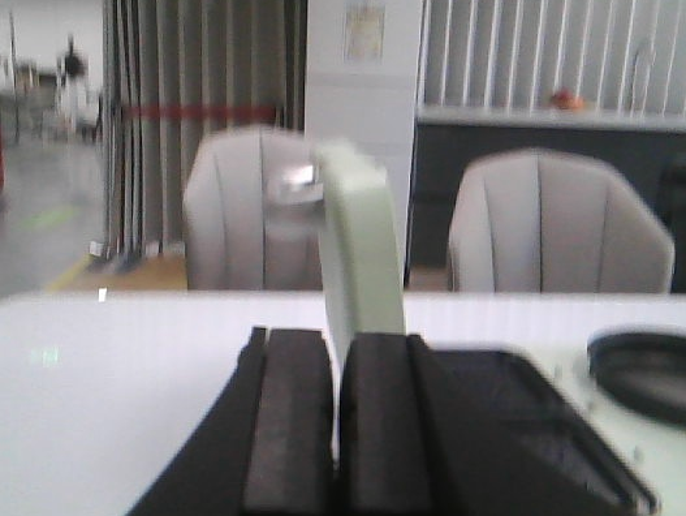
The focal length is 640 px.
Query: The spot at (3, 309) is how far from the spot at (324, 415) (centimeters)? Answer in a sentence.
Result: The distance separating the spot at (324, 415) and the spot at (3, 309) is roughly 84.5 cm.
Query: Is the distance from the camera to the spot at (3, 309) greater than the distance to the spot at (569, 248)?
Result: No.
Query: quick q: the spot at (14, 356) farther from cam than the spot at (467, 469)?
Result: Yes.
Query: depth of the spot at (54, 383)
In centimeters, please. Answer in a sentence.
Result: The spot at (54, 383) sits 63.3 cm from the camera.
Query: Which has more distance from the camera: the spot at (324, 415) or the spot at (566, 495)? Answer in a sentence.
Result: As for the spot at (566, 495) and the spot at (324, 415), the farther away is the spot at (324, 415).
Query: Tell me the distance between the spot at (467, 469) and the spot at (54, 383). In centimeters, please. Answer in a sentence.
Result: The distance separating the spot at (467, 469) and the spot at (54, 383) is roughly 63.8 cm.
Query: Find the real distance, not the image one, between the spot at (569, 248) and the spot at (14, 356). In centimeters, please. Answer in a sentence.
Result: The distance of the spot at (569, 248) from the spot at (14, 356) is about 113.1 cm.
